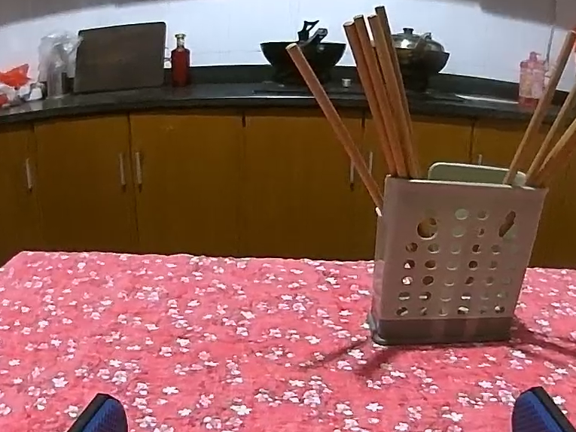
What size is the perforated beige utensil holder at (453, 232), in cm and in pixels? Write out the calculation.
Real span ~ 15.4 cm
Opposite edges: (450, 342), (465, 165)
Span in pixels = sqrt((465 - 450)**2 + (342 - 165)**2) = 178 px
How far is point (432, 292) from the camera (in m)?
0.369
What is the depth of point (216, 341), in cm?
37.6
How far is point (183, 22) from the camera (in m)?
1.736
